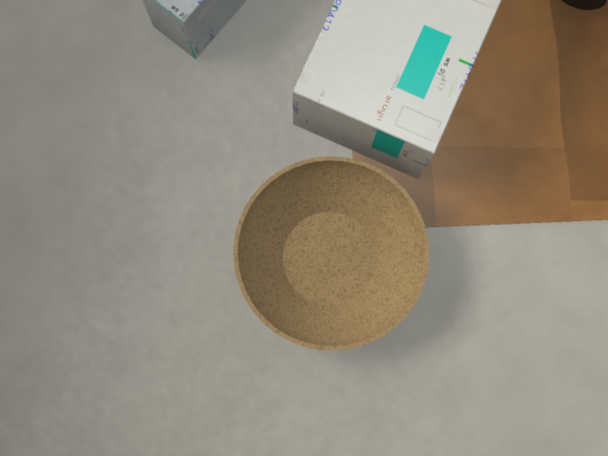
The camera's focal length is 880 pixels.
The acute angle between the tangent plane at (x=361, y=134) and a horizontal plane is 90°.
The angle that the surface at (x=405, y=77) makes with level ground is 0°.
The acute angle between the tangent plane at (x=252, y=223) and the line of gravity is 35°.
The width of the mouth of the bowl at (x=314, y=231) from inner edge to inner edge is 14.6 centimetres.
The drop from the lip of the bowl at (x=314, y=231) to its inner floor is 4.1 centimetres.
